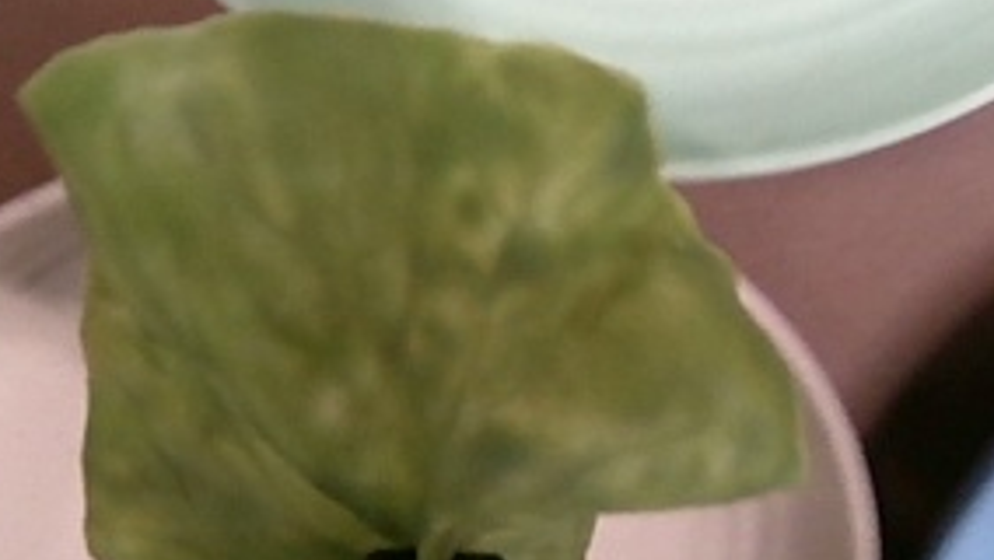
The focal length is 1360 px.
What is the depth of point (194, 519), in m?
0.16
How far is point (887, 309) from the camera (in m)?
0.25
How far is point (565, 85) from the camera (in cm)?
14.8
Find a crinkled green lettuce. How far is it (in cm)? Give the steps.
Location: (411, 302)
Edges: (85, 231), (800, 454)
Apparent size = √((800 - 85)² + (454 - 231)²) = 749 px
Real size ≈ 8.4 cm
Distance = focal length · real size / apparent size = 1360 · 8.4 / 749 = 15.3 cm
